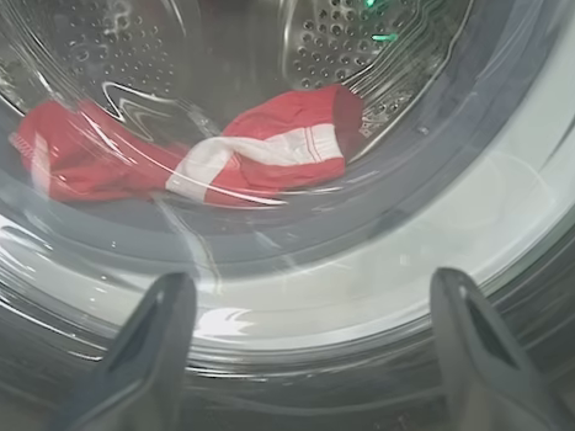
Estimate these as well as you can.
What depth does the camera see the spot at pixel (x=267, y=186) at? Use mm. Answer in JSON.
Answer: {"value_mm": 348}
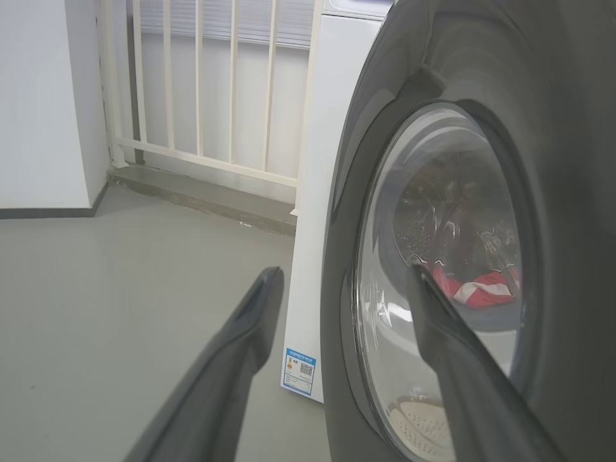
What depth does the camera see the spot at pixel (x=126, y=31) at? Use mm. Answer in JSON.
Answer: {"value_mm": 1564}
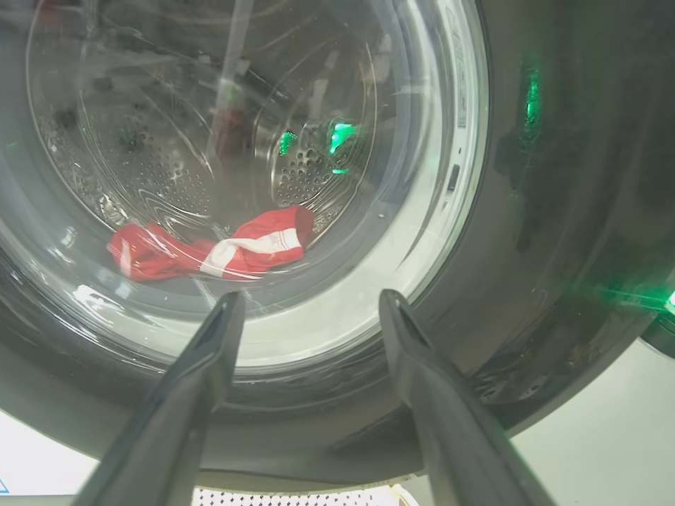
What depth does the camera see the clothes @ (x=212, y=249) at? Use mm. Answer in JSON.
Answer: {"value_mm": 341}
